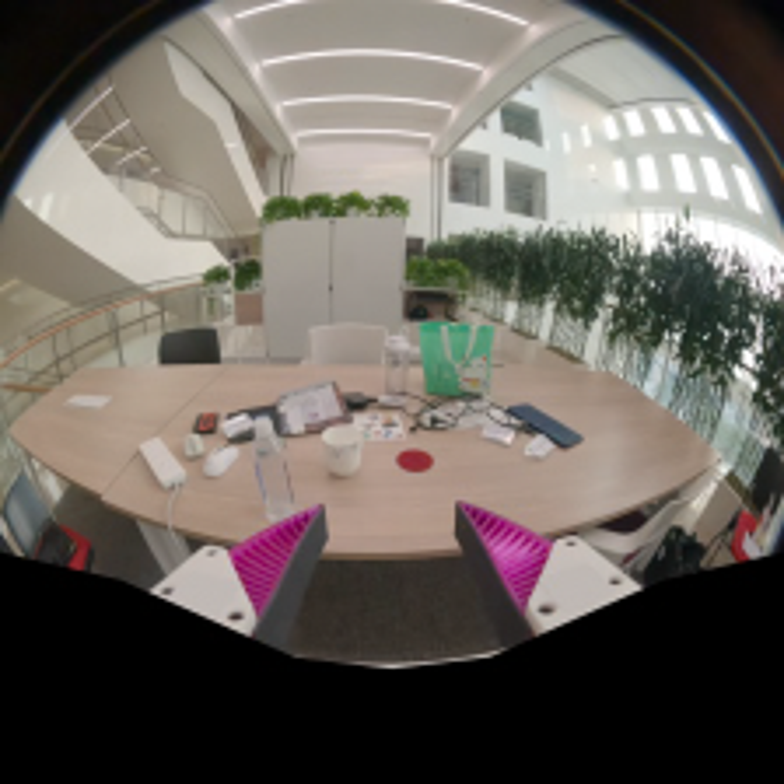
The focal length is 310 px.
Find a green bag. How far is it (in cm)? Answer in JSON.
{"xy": [456, 358], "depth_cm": 104.5}
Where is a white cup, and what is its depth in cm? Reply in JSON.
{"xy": [341, 442], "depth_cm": 67.2}
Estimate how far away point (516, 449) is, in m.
0.790
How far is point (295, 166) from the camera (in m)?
5.899
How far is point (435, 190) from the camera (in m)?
6.165
